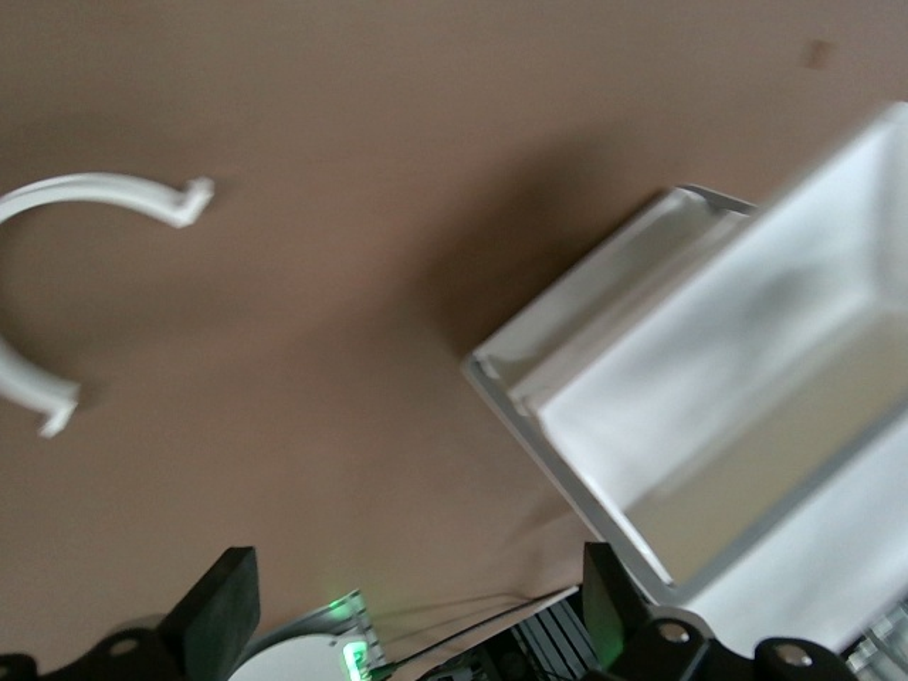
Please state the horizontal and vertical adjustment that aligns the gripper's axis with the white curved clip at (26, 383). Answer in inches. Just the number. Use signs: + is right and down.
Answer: (-10.5, -0.9)
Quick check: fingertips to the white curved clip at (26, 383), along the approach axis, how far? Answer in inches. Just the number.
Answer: 7.4
